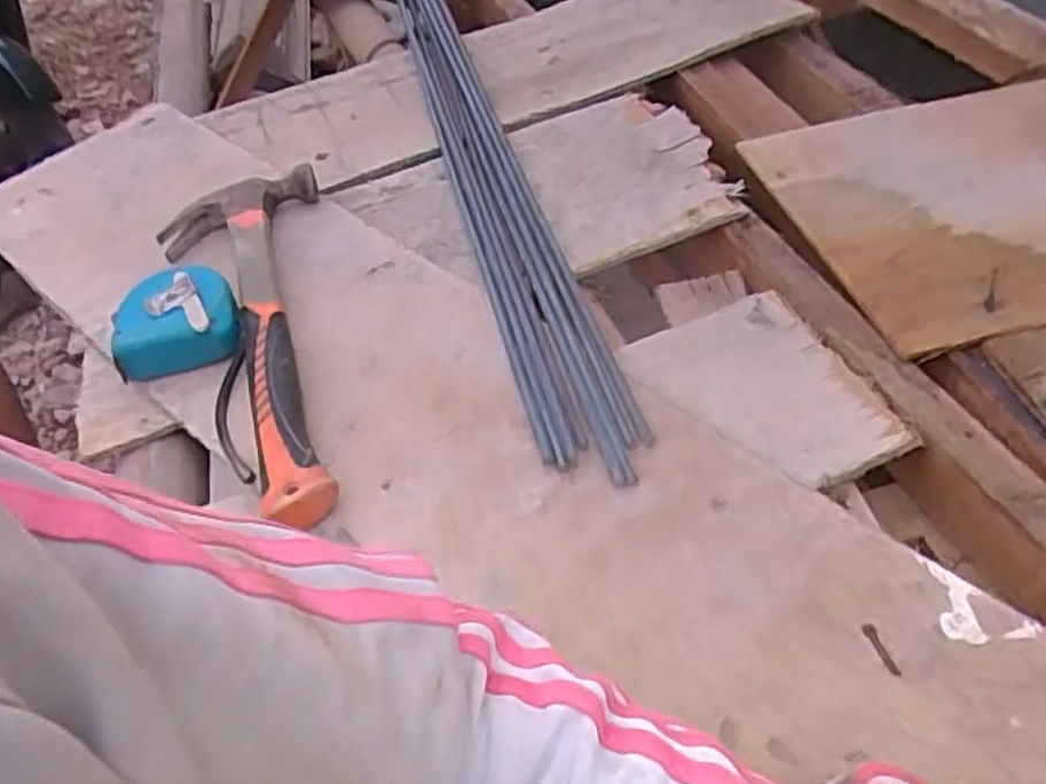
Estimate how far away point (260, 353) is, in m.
0.547
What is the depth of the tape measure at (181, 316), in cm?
56.4
